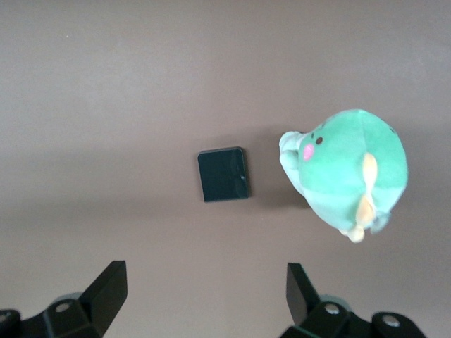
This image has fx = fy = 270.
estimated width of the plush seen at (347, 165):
0.104 m.
